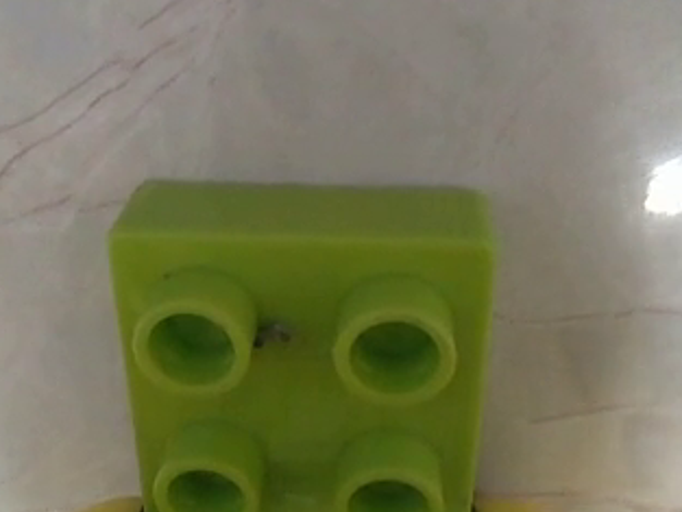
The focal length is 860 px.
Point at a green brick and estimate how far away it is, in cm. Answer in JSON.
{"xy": [306, 321], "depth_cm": 7.2}
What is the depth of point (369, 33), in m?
0.07
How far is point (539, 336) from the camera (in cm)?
8.2
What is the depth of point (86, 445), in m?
0.09
